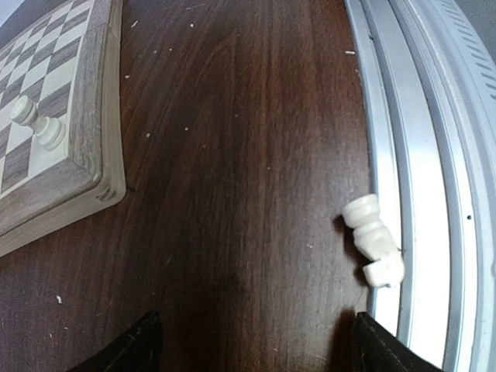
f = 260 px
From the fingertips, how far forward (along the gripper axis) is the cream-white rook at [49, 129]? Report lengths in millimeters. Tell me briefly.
The cream-white rook at [49, 129]: 45 mm.

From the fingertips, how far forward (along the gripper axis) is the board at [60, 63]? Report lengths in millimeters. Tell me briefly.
The board at [60, 63]: 103 mm.

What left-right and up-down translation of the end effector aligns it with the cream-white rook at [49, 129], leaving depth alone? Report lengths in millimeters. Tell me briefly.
109 mm left and 74 mm up.

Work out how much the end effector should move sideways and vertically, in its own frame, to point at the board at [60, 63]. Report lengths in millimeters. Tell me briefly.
Go 146 mm left and 117 mm up.

